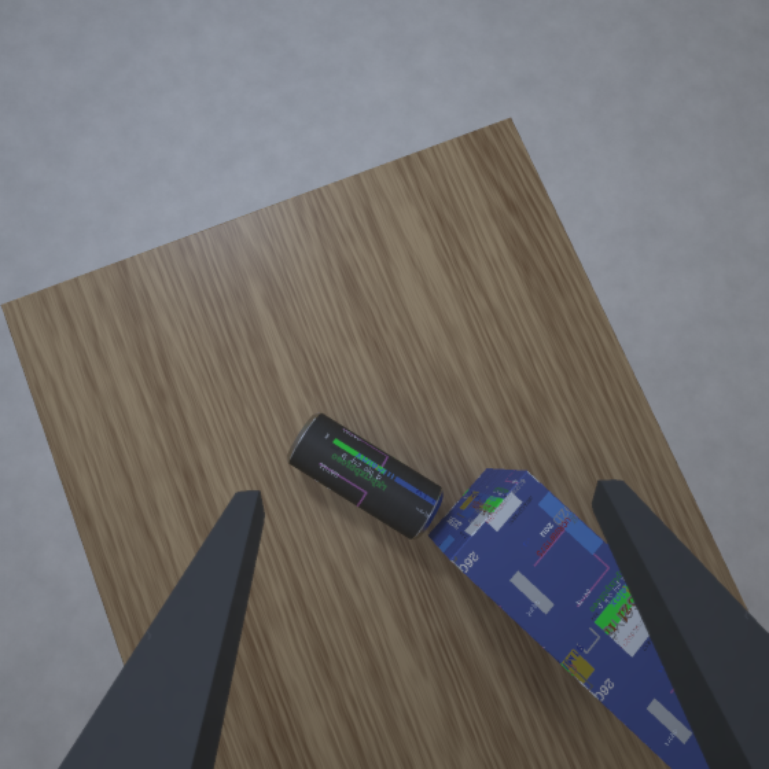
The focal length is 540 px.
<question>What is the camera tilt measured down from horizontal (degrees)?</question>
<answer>82</answer>
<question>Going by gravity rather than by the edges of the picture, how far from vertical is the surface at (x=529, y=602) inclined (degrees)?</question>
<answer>90</answer>
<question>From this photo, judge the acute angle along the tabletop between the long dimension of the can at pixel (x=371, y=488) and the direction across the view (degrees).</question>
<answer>32</answer>
